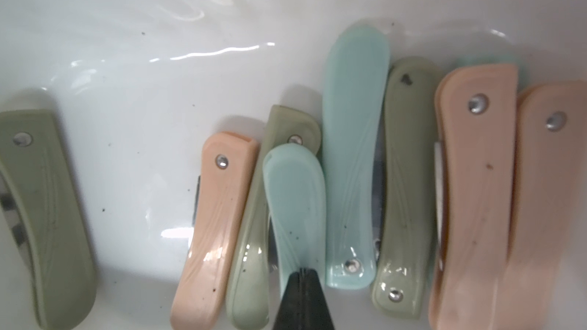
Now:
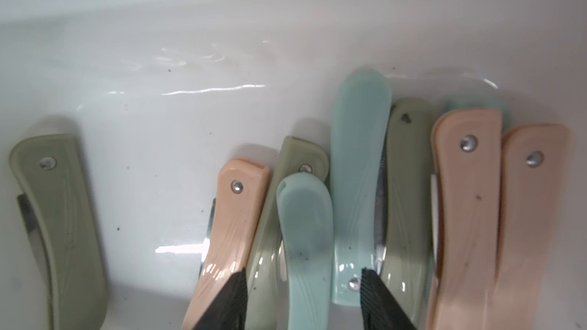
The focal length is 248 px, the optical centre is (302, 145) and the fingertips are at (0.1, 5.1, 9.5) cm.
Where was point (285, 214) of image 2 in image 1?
[271, 189]
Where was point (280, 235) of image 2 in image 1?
[268, 212]
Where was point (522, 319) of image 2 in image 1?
[537, 302]
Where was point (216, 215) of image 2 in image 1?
[201, 193]
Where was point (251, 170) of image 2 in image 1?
[236, 143]
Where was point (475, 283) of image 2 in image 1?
[484, 263]
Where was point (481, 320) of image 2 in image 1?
[490, 304]
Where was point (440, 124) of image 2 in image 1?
[445, 83]
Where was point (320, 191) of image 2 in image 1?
[309, 163]
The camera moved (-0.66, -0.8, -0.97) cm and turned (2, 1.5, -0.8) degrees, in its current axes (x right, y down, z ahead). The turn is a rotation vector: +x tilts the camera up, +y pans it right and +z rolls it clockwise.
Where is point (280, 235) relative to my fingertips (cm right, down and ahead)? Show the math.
Same point in image 1: (268, 212)
Lens distortion: small
Without the rotation = (268, 212) rotated by (-2, -1.5, 0.8) degrees = (260, 221)
Disparity in x = 260 − 280 = -20 px
Pixels from centre = 260 − 302 = -42 px
Depth = (focal length × move right − pixels from centre × move ahead) ÷ disparity = (248 × (-0.66) − (-42) × (-0.97)) ÷ (-20) = (-163.68 − 40.74) ÷ (-20) = -204.42 ÷ (-20) = 10.2 cm
Right of the camera ≈ -0.9 cm
Down from the camera ≈ 3.5 cm
Offset = (right, down, depth) − fingertips = (-0.9, 3.5, 10.2) − (0.1, 5.1, 9.5) = (-1.0, -1.6, 0.7) cm
If I closed now, would that point be between the fingertips? maybe
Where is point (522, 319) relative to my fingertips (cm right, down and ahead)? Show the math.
Same point in image 1: (537, 302)
Lens distortion: small
Without the rotation = (537, 302) rotated by (-2, -1.5, 0.8) degrees = (528, 314)
Disparity in x = 528 − 522 = 6 px, too small to triangulate
Estimated depth ≈ 10.0 cm
Right of the camera ≈ 8.9 cm
Down from the camera ≈ 6.6 cm
Offset = (right, down, depth) − fingertips = (8.9, 6.6, 10.0) − (0.1, 5.1, 9.5) = (8.8, 1.5, 0.5) cm
If I closed now, would that point be between the fingertips? no
